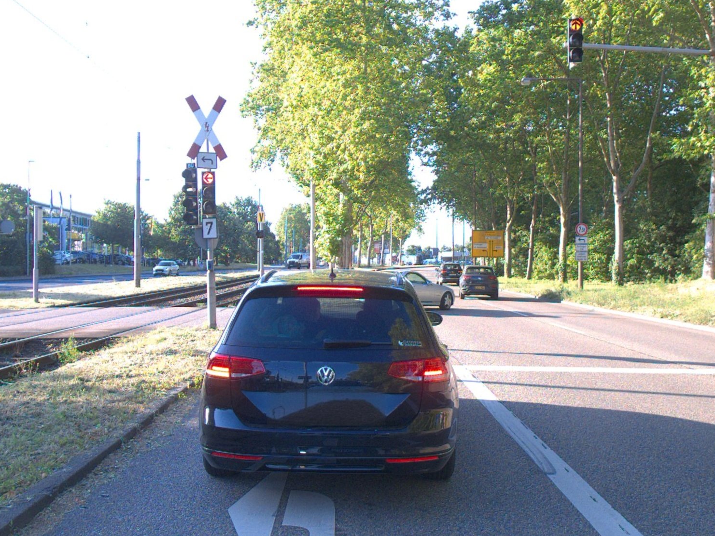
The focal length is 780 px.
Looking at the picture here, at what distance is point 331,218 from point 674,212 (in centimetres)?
2330

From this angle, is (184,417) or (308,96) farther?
(308,96)

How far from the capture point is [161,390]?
8.64 m

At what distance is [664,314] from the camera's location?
2341 cm

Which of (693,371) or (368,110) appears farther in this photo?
(368,110)

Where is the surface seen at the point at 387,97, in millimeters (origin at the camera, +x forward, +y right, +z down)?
(35654, 1382, -7456)

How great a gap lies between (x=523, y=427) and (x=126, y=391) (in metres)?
4.13

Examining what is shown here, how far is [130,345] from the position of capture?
43.6 ft

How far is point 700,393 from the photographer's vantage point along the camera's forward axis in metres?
9.54

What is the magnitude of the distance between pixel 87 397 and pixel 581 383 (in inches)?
242

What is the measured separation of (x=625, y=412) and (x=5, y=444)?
5990 mm

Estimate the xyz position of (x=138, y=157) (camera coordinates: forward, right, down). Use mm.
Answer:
(42649, -11970, -5758)

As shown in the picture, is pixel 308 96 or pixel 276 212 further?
pixel 308 96

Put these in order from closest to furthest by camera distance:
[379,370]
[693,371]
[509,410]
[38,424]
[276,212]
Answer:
[379,370] < [38,424] < [509,410] < [693,371] < [276,212]

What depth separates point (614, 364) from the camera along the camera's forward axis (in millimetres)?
12337

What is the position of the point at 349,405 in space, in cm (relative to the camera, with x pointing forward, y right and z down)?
(471, -5, 79)

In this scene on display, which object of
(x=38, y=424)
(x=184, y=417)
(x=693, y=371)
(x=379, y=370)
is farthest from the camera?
(x=693, y=371)

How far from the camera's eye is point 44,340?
49.9ft

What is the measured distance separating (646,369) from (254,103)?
54.1m

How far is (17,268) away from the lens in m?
70.6

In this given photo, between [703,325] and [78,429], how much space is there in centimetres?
1811

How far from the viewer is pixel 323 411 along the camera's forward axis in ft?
15.5

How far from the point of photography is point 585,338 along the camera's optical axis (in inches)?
656
